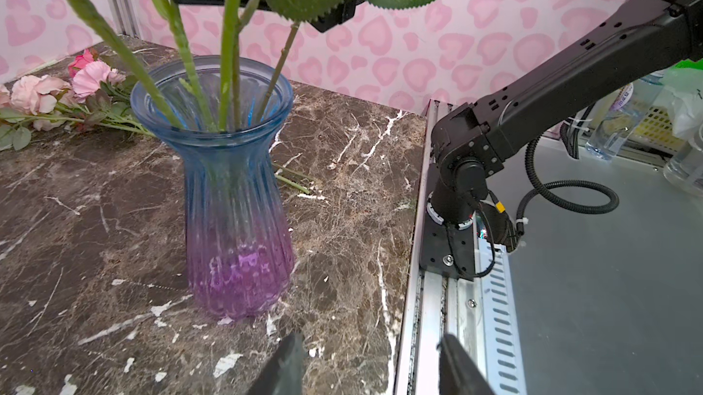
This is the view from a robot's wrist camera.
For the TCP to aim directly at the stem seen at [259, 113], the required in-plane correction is seventy-nine millimetres left and fifteen millimetres up.
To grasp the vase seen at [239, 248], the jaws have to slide left.
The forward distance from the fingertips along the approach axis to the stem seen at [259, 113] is one hundred sixty-one millimetres.
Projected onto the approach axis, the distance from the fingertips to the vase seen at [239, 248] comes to one hundred fifty-one millimetres.
